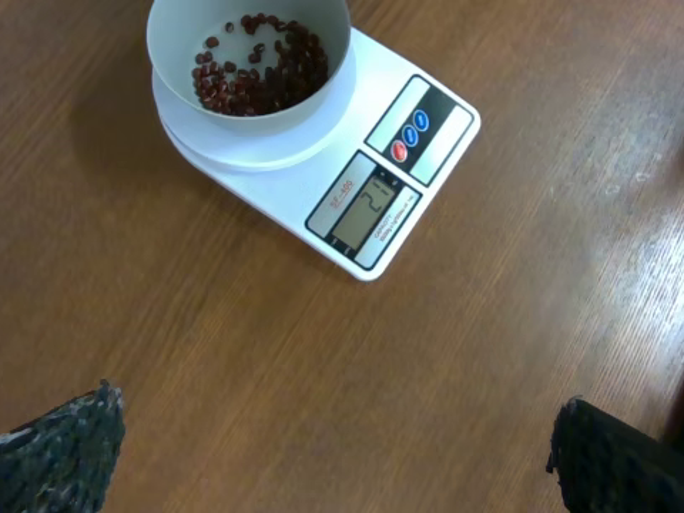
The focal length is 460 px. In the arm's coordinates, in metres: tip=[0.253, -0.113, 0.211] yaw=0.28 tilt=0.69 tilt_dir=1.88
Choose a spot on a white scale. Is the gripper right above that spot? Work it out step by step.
White scale: pixel (359, 166)
Where the gripper would land: (349, 383)
Gap right in the image ≈ 0.006 m
Gap up in the image ≈ 0.146 m
Image right, in the arm's axes = (cos(yaw), sin(yaw)) = (cos(0.28), sin(0.28)) = (0.961, 0.276)
Image up, in the arm's axes = (-sin(yaw), cos(yaw)) = (-0.276, 0.961)
Move = gap right · image right + gap up · image up = 0.006 · (0.961, 0.276) + 0.146 · (-0.276, 0.961) = (-0.035, 0.142) m
New position = tip + move = (0.253, -0.113) + (-0.035, 0.142) = (0.218, 0.029) m
Distance to move = √((-0.035)² + 0.142²) = 0.146 m
Lined up (within 0.02 m)? 0.146 ≥ 0.02, so no
